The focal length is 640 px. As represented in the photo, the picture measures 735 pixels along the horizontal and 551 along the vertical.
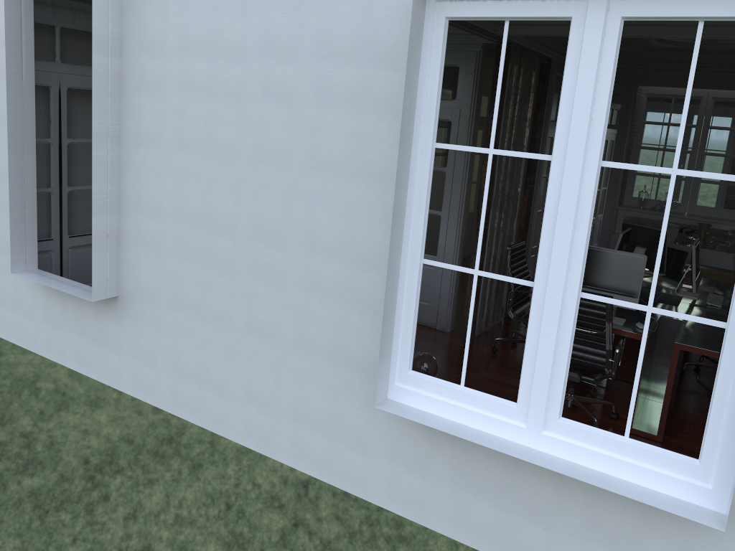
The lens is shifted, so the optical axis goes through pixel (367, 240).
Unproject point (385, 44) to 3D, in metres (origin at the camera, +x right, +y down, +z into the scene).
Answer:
(0.09, -0.95, 3.09)

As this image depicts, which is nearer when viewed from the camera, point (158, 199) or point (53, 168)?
point (158, 199)

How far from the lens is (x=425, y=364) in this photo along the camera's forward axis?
482 cm

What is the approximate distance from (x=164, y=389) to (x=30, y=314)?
5.06 feet

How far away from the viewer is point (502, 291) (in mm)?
6726

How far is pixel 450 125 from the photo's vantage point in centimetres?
606

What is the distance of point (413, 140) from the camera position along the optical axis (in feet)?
9.59

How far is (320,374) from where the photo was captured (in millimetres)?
3555

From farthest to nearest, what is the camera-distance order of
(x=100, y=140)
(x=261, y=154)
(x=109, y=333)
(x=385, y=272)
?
(x=109, y=333) → (x=100, y=140) → (x=261, y=154) → (x=385, y=272)

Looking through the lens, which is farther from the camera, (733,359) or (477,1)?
(477,1)

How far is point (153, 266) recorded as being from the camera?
4169 mm

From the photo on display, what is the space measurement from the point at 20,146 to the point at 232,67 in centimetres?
202

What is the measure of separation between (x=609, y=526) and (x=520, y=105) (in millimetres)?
4257

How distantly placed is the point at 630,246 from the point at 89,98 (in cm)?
550

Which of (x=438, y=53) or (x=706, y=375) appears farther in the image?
(x=706, y=375)

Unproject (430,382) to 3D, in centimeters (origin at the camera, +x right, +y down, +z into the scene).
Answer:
(30, 69, 305)

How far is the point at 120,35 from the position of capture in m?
4.06

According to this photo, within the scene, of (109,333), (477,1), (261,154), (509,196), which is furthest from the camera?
(509,196)

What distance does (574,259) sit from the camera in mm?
2625

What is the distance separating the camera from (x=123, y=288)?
172 inches

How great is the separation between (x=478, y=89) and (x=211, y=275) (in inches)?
128

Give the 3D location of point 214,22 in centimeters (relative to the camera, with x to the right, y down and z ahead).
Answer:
(-87, -124, 364)

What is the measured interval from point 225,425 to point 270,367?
0.59 m
